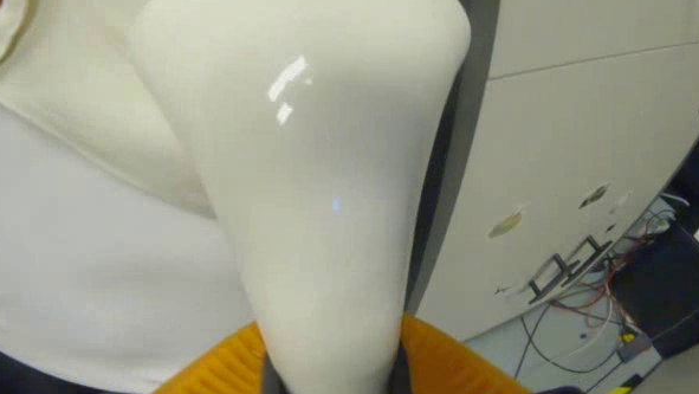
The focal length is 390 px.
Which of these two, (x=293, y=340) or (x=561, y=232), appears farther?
(x=561, y=232)

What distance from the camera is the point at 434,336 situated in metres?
0.125

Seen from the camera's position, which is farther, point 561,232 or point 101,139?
point 561,232

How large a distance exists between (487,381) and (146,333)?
227 millimetres

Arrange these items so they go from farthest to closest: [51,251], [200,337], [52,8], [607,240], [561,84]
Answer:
[607,240] > [200,337] > [561,84] > [51,251] > [52,8]

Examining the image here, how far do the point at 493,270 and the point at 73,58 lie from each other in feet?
1.392

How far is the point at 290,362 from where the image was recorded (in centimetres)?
10.3

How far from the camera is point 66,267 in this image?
0.554 feet

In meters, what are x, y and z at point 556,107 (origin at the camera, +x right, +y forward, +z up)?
(0.123, 0.200, 0.058)

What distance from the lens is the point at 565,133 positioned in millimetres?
229

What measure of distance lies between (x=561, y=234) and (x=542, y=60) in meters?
0.317

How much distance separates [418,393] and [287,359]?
0.039 m

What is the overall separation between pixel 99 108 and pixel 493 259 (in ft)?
1.211

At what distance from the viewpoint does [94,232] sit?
0.525 ft

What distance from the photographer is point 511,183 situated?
0.837 ft

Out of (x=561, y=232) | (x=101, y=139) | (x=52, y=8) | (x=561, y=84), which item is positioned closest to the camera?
(x=52, y=8)

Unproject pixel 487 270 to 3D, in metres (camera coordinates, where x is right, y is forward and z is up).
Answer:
(0.150, 0.397, -0.094)

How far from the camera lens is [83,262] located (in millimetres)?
169

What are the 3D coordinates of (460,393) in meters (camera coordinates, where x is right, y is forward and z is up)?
(0.030, 0.089, -0.062)

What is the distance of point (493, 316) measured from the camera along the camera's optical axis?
2.081 feet

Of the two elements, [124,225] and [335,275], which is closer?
[335,275]

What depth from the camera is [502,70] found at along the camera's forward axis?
0.160m

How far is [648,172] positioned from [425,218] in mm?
361
